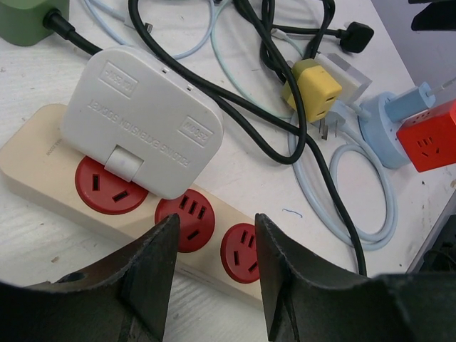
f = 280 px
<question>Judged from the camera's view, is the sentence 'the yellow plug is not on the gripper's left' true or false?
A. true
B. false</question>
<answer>A.</answer>
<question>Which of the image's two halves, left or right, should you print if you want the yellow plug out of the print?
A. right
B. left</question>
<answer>B.</answer>
